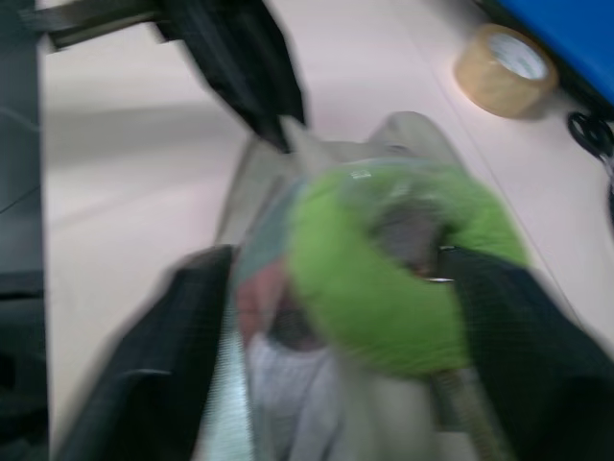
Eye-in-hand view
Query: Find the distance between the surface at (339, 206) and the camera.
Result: 106mm
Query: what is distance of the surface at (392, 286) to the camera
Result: 98mm
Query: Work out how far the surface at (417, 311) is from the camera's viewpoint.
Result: 96mm
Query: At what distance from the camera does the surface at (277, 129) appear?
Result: 137mm
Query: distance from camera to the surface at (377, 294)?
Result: 96mm
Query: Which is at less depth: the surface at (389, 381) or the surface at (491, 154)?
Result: the surface at (389, 381)
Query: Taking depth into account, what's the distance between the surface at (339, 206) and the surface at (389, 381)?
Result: 48mm
